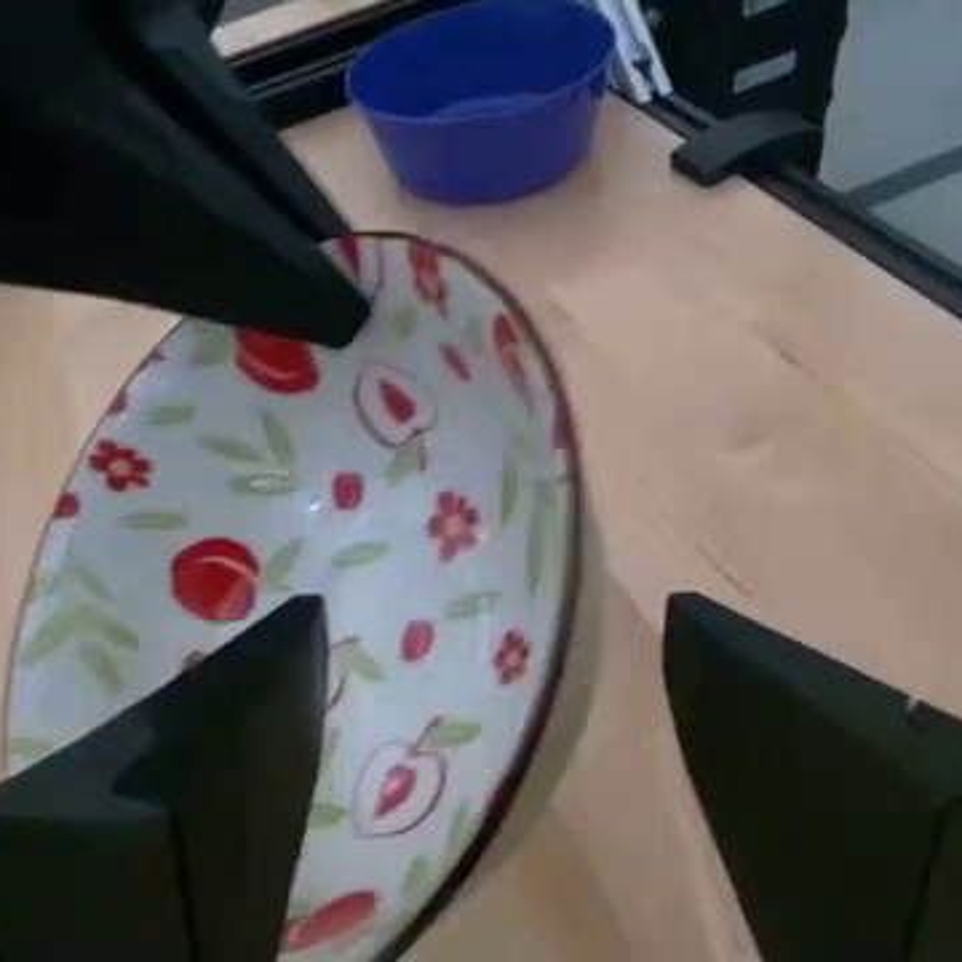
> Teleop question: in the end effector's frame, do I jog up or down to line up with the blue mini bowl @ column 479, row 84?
To aim directly at the blue mini bowl @ column 479, row 84, the end effector must shift, in its own frame, up.
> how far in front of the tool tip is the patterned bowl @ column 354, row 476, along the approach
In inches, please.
Along the tool axis, the patterned bowl @ column 354, row 476 sits beyond the tool tip by 2.3 inches.
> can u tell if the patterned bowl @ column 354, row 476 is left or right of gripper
In this image, the patterned bowl @ column 354, row 476 sits on the gripper's left.
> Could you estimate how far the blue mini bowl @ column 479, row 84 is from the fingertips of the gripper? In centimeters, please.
The distance separating the blue mini bowl @ column 479, row 84 from the fingertips is 39.0 centimeters.
